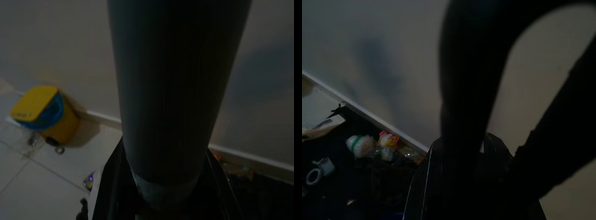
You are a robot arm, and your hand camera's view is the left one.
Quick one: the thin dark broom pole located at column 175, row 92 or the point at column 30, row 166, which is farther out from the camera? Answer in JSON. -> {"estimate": "point at column 30, row 166"}
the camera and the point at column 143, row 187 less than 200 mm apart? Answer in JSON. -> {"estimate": true}
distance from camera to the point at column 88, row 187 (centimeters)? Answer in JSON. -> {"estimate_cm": 76.1}
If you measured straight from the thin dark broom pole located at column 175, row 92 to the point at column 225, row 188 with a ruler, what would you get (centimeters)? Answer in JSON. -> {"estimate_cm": 4.2}
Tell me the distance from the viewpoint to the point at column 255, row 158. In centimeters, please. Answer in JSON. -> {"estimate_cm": 62.9}
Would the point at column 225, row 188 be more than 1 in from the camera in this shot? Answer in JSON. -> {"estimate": true}
